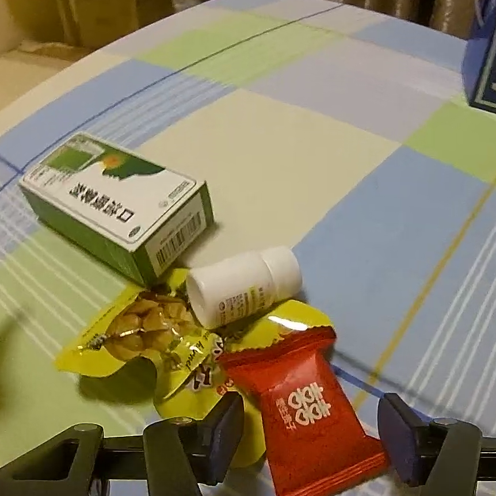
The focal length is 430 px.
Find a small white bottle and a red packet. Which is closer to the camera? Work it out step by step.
Small white bottle: pixel (239, 286), depth ≈ 17.7 cm
Red packet: pixel (318, 447), depth ≈ 15.1 cm
Compare the depths: 15.1 < 17.7
Answer: red packet
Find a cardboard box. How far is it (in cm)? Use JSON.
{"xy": [120, 206], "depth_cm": 19.7}
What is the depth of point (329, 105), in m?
0.32
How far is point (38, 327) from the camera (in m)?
0.19
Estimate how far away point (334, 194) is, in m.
0.25
